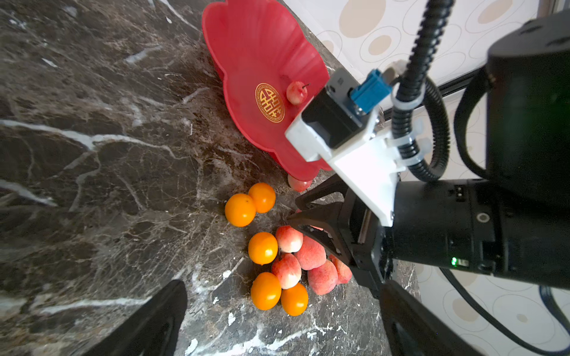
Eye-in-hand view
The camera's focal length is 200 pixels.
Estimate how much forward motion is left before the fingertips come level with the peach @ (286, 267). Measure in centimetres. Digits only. 9.5
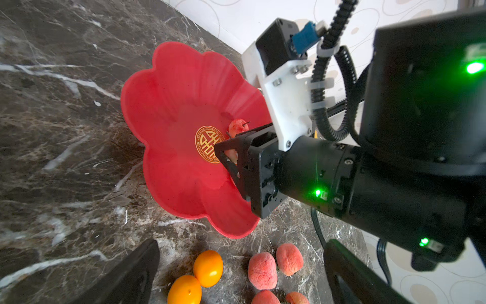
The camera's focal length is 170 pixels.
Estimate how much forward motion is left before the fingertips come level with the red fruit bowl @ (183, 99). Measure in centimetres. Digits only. 19.4
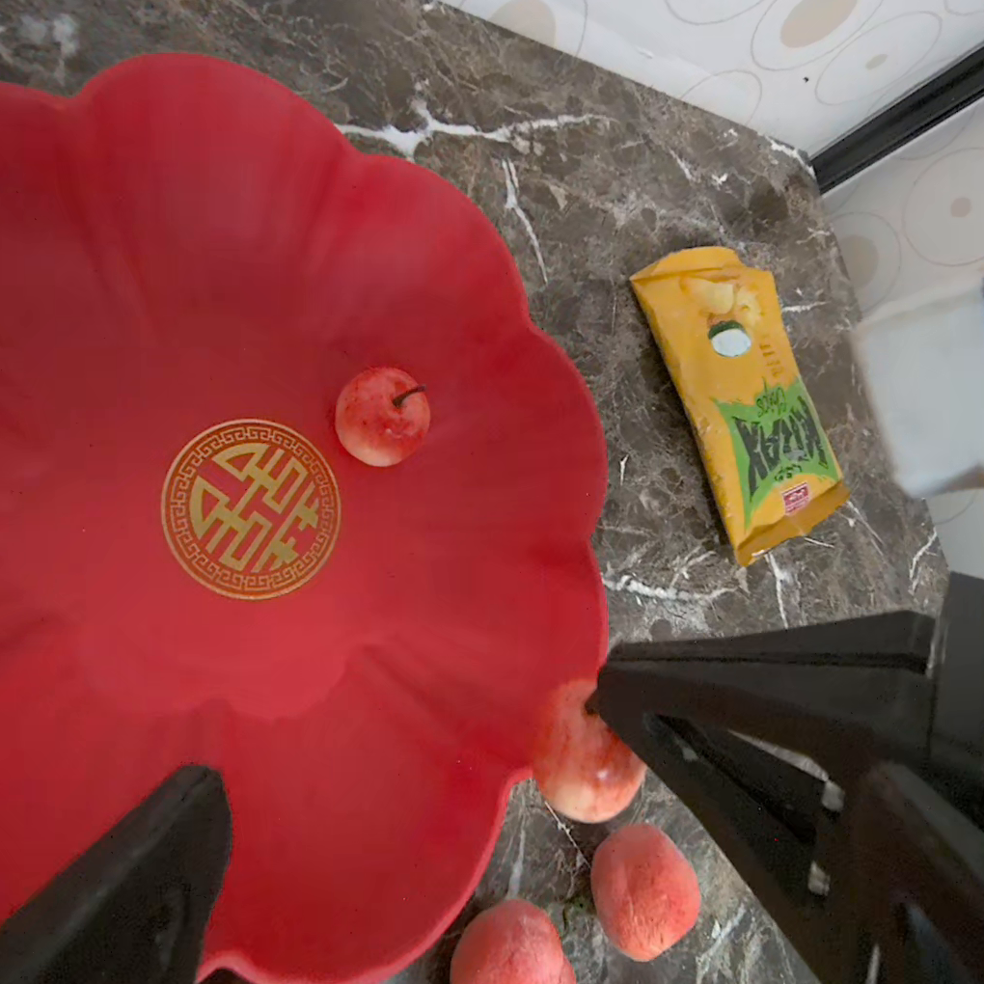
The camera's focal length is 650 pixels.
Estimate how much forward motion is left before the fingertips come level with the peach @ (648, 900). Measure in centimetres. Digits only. 8.4
